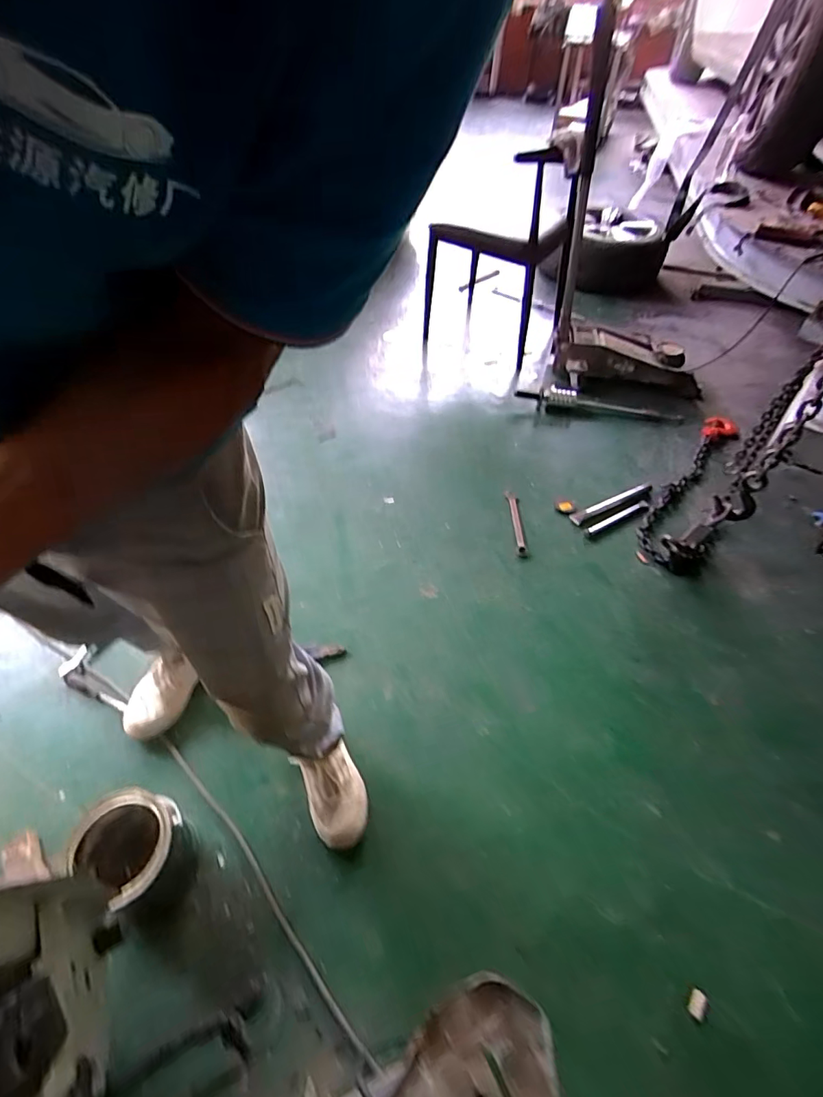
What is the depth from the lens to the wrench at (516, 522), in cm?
145.9
